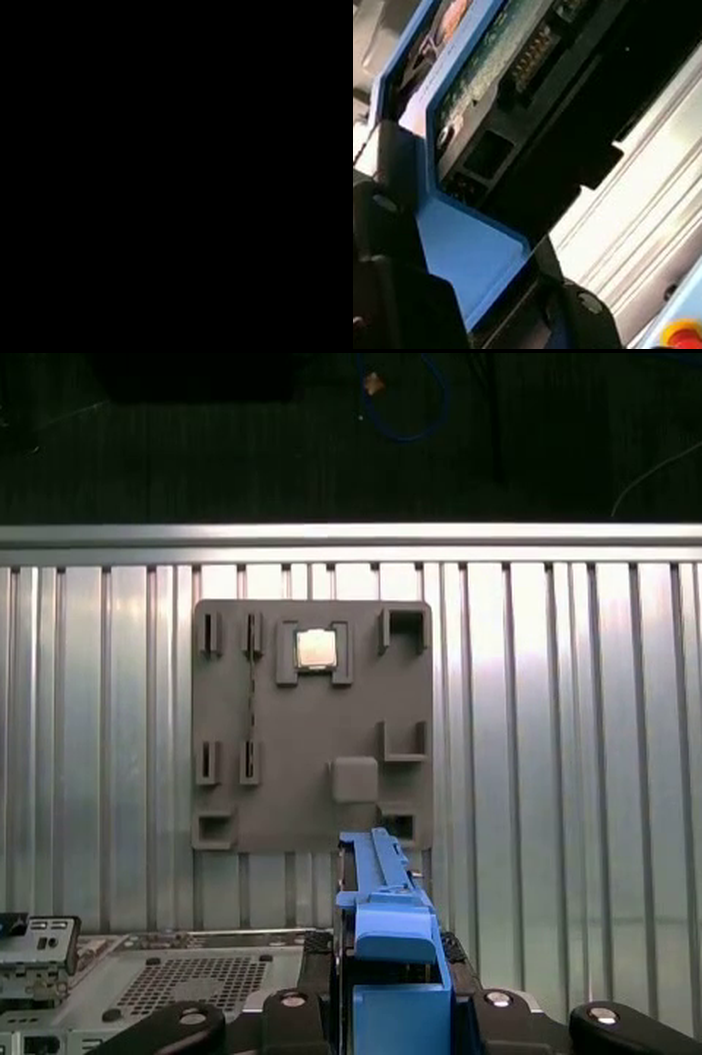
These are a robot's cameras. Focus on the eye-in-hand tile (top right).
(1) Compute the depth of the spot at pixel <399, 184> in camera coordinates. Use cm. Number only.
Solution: 13.5
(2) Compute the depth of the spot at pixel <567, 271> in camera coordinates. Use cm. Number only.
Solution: 59.4
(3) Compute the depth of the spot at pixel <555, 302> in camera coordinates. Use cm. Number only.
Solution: 13.0
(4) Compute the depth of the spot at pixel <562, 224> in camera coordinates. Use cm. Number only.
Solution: 57.2
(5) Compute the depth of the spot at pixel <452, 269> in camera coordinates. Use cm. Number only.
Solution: 13.3
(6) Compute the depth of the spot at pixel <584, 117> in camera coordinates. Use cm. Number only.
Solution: 12.7
